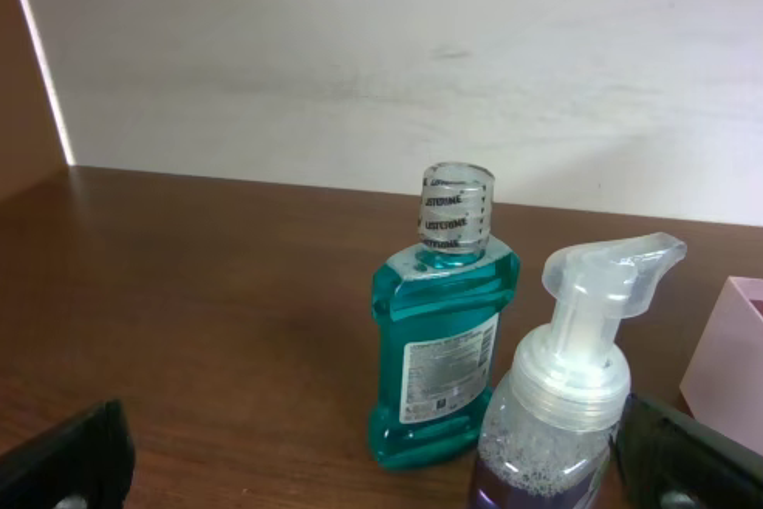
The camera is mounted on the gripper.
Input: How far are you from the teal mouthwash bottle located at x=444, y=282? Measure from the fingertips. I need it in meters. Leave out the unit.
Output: 0.135
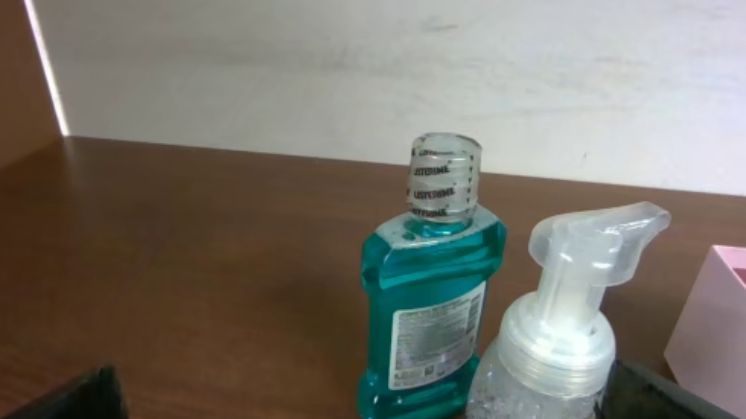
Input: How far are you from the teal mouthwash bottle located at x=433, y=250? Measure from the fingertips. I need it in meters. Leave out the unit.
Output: 0.135
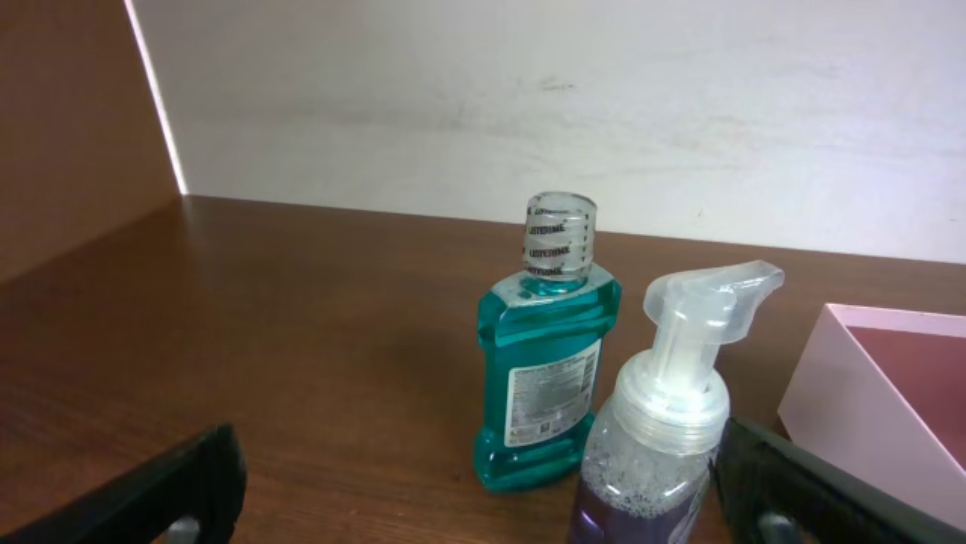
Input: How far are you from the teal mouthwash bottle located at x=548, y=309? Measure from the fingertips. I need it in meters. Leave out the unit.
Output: 0.135
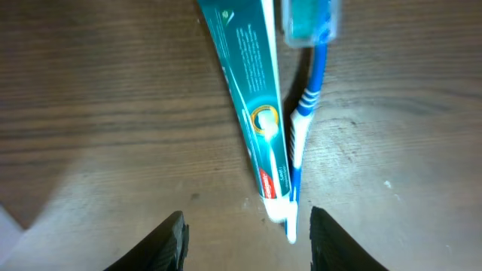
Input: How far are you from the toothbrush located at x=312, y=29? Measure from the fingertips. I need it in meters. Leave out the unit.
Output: 0.088
